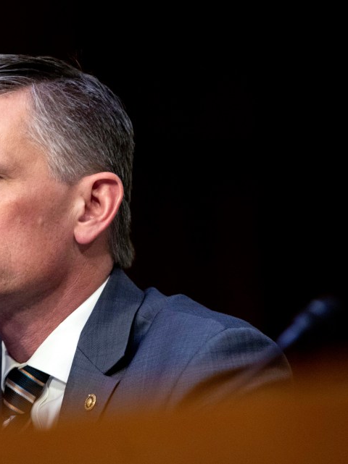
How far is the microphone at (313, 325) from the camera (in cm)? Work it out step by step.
Opposite edges: (282, 349), (337, 298)
Real size across the line of sight ≈ 5.7 cm
Size in the image = √((337 − 282)² + (349 − 298)²) = 75 px
Focal length ≈ 3870 px
Distance from the camera = focal length × real size / size in the image = 3870 × 5.7 / 75 = 294.1 cm
